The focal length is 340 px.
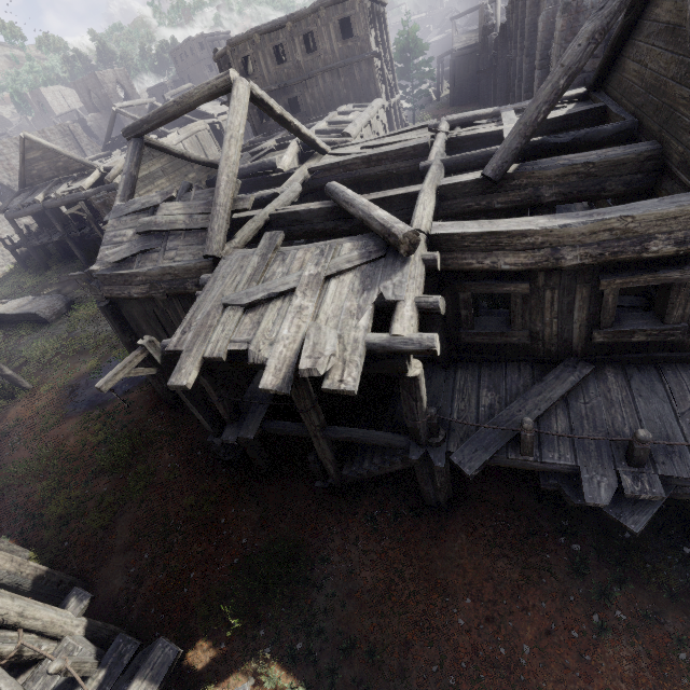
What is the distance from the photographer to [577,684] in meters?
5.56

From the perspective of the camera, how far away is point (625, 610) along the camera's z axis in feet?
19.8

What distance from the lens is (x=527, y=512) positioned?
7609mm

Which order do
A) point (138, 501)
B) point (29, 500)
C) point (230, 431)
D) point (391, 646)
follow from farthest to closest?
point (29, 500) → point (138, 501) → point (230, 431) → point (391, 646)

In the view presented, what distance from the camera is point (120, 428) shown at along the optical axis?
42.8 feet

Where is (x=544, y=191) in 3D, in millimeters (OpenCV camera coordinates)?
(4289, -3295, 7398)

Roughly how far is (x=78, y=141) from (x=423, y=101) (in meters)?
42.2

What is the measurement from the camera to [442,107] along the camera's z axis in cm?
4272

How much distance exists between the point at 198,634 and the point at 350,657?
135 inches

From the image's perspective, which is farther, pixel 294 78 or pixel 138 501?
pixel 294 78

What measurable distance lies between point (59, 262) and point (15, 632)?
3311 cm

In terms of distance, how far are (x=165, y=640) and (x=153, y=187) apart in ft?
41.7

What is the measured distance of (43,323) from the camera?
21.5 m

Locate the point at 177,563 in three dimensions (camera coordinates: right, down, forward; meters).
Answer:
(-4.26, 5.55, 8.77)

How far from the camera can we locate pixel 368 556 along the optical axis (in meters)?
7.79

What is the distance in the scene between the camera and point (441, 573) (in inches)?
283

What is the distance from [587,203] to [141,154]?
15006 mm

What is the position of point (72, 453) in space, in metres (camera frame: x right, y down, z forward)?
(-9.64, 3.84, 12.22)

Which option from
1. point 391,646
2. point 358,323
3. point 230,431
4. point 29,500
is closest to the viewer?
point 358,323

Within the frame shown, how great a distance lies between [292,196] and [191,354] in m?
6.90

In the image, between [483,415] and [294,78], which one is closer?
[483,415]

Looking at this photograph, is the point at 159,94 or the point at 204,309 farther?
the point at 159,94

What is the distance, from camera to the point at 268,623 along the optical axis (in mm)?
7301
